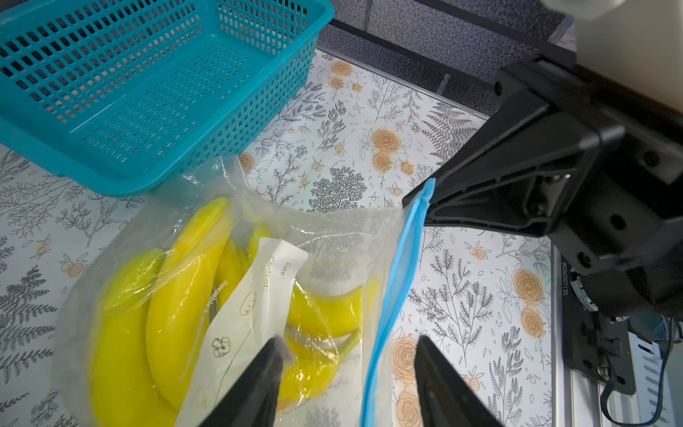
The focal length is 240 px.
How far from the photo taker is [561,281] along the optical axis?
312mm

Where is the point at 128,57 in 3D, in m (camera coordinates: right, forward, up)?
(-0.302, 0.333, 0.200)

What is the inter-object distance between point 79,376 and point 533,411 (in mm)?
430

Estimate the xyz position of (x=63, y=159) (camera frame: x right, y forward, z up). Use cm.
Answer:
(-21.6, 18.4, 3.7)

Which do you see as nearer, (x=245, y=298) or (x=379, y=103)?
(x=245, y=298)

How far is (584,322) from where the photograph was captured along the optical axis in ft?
0.930

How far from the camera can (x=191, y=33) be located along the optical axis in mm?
398

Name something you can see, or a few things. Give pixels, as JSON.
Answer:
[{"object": "zip-top bag", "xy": [325, 229]}]

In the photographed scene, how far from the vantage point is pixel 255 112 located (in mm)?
301

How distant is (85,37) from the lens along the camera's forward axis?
0.289 meters

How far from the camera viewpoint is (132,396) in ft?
0.508

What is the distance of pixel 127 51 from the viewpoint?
329 millimetres

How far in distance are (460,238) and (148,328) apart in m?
0.330

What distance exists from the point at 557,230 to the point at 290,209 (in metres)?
0.249

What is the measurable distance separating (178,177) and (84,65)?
0.227 metres

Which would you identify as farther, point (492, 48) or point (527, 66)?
point (492, 48)

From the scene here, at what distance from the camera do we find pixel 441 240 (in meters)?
0.314
